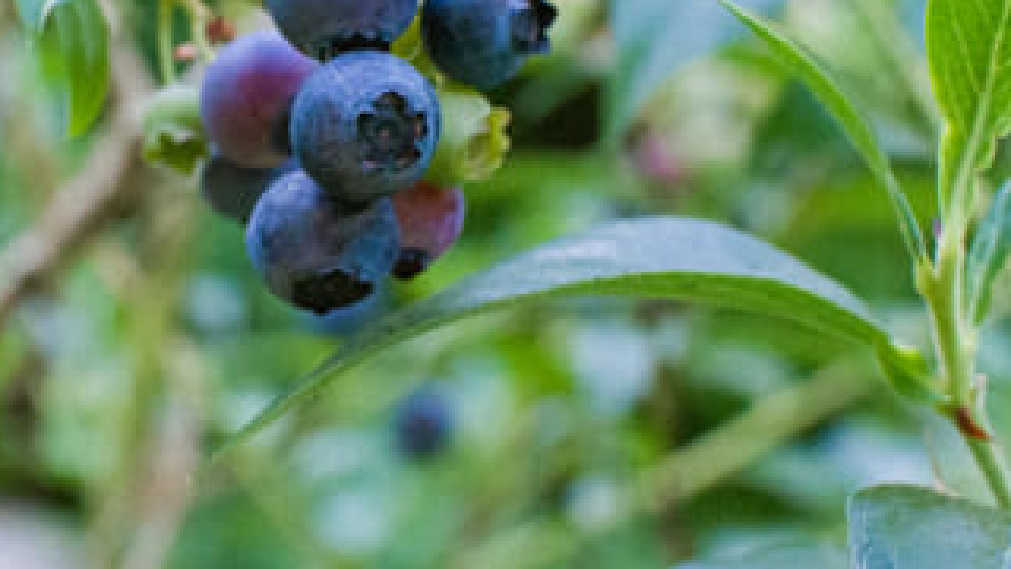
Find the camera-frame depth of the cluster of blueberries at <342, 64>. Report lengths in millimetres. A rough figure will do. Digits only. 171
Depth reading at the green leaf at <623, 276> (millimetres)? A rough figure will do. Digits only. 170
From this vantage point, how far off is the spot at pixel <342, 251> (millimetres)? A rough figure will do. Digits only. 178
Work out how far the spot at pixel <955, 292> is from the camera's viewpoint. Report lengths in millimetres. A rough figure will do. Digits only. 186
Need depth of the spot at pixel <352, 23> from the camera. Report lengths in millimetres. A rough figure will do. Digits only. 174
